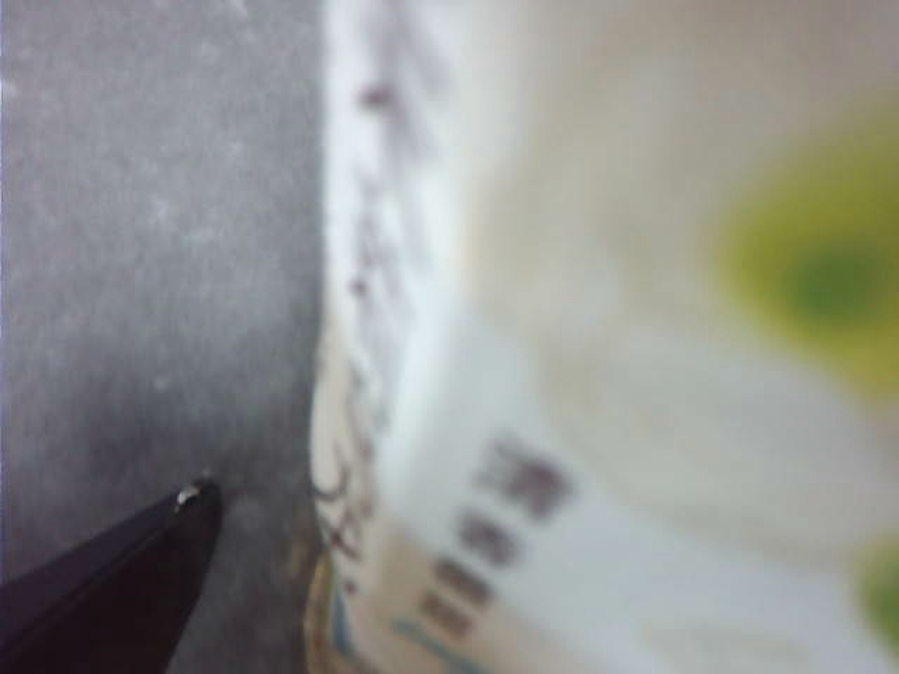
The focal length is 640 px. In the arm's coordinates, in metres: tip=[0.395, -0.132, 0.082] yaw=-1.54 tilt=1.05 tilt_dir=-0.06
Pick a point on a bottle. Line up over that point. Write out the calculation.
Bottle: pixel (607, 431)
Going straight down, the gripper lands at: (465, 490)
Error right in the image ≈ 0.021 m
Error up in the image ≈ 0.001 m
Image right, in the arm's axes = (cos(yaw), sin(yaw)) = (cos(-1.54), sin(-1.54)) = (0.031, -1.000)
Image up, in the arm's axes = (-sin(yaw), cos(yaw)) = (1.000, 0.031)
Move = error right × image right + error up × image up = 0.021 × (0.031, -1.000) + 0.001 × (1.000, 0.031) = (0.002, -0.021) m
New position = tip + move = (0.395, -0.132) + (0.002, -0.021) = (0.397, -0.153) m
Length of the move = √(0.002² + (-0.021)²) = 0.021 m
Already lined up (within 0.02 m)? 0.021 ≥ 0.02, so no
